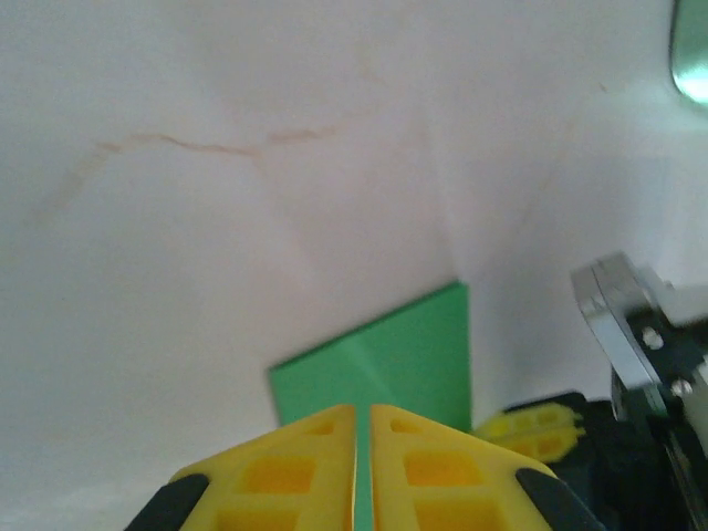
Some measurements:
Question: How far back from the spot at (x=21, y=42) is the spot at (x=667, y=335) along the optical axis? (Unit: m) Leave out the unit.
Answer: 0.050

Question: Let me know the depth of the spot at (x=216, y=426). (Unit: m) Leave out the unit.
Answer: 0.136

Question: I'd like the distance from the camera to the spot at (x=65, y=329). (Unit: m) Leave out the unit.
Answer: 0.107

